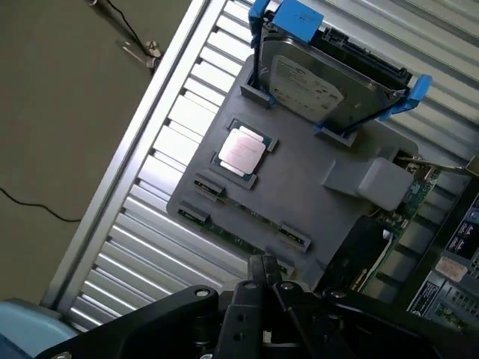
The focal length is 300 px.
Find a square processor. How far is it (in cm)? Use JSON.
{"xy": [243, 149], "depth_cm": 32.2}
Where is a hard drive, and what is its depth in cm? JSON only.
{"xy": [328, 80], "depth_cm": 20.5}
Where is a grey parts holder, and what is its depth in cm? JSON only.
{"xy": [285, 194], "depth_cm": 33.6}
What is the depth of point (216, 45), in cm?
34.1
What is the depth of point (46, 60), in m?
1.257
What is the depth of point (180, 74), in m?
0.344
